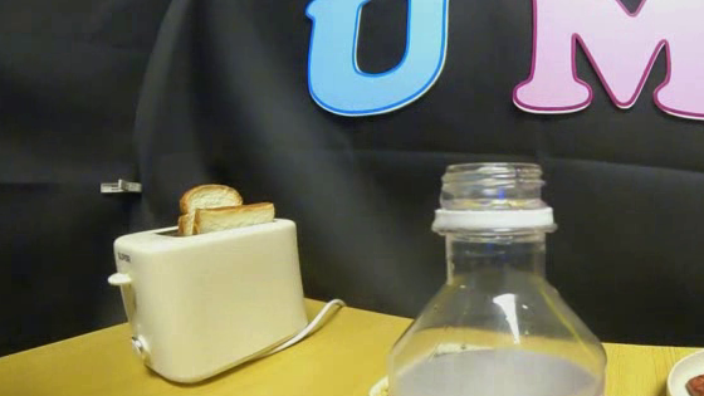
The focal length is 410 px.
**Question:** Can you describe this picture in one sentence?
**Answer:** A cream toaster holding slices of bread and an open clear plastic bottle are on a yellowish wooden table in front of a black backdrop decorated with large blue and pink letters.

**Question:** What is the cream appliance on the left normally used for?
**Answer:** Toasting bread

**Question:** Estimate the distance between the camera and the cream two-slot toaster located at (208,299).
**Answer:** It's 15.1 in away.

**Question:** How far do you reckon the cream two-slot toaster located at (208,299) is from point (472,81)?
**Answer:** Straight line: 18.9 in.

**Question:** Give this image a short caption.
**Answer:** Toaster and open bottle on a table

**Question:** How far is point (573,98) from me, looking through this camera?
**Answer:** About 19.2 in.

